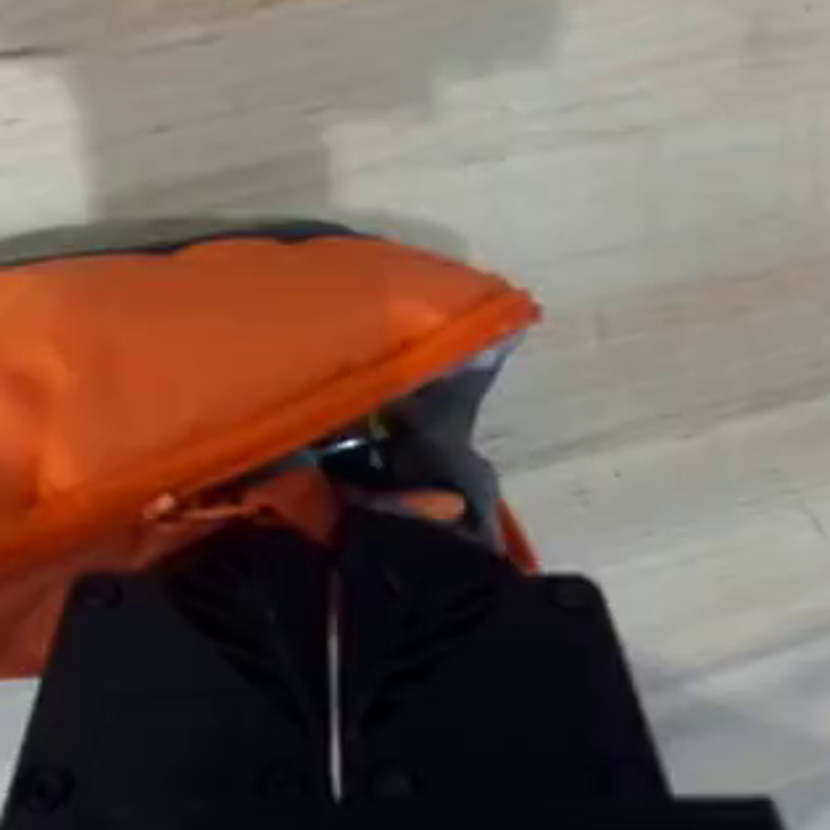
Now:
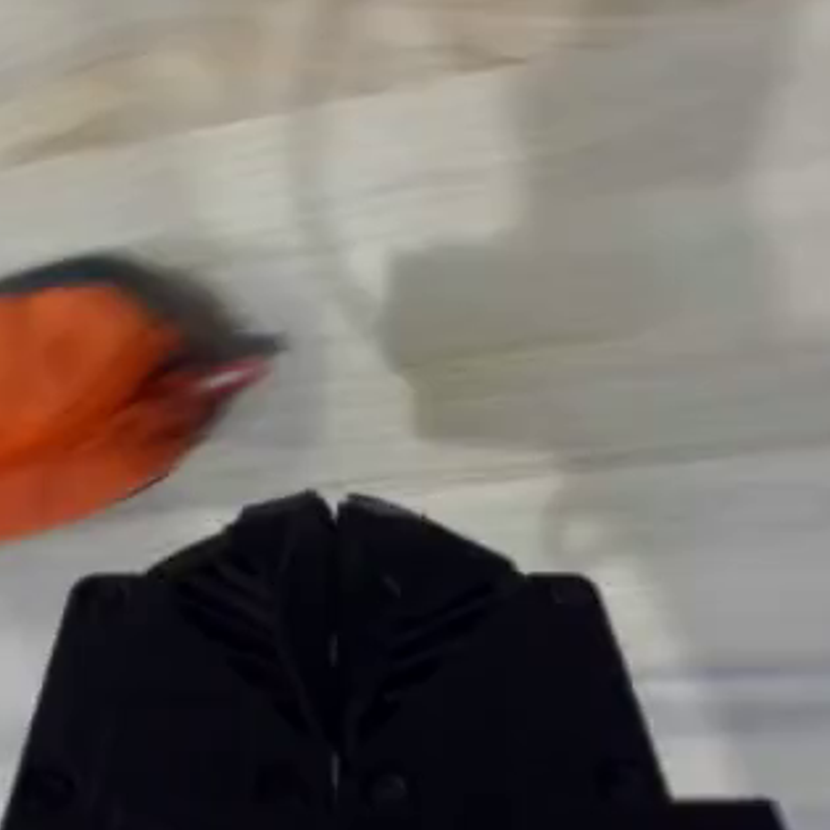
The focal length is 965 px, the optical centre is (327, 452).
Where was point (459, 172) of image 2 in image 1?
[775, 37]
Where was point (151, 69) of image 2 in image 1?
out of view
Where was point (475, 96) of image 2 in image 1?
out of view
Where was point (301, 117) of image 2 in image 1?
out of view
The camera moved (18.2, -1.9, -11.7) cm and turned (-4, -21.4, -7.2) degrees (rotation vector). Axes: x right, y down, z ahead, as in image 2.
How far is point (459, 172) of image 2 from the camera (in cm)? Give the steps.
Match in image 1: (775, 37)
Lens distortion: small
With the camera's turn undone = (775, 37) rotated by (4, 21.4, 7.2) degrees = (1453, -92)
Disparity in x = 1453 - 459 = 994 px
Pixels from centre = 1453 - 327 = 1126 px
Depth = (focal length * move right - pixels from centre * move ahead) / disparity = (965 * 18.2 - 1126 * (-11.7)) / 994 = (17563 - (-13174.2)) / 994 = 30737.2 / 994 = 30.9 cm
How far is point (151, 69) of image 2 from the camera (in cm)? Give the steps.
Match in image 1: out of view, so can't triangulate
Depth ≈ 31.1 cm
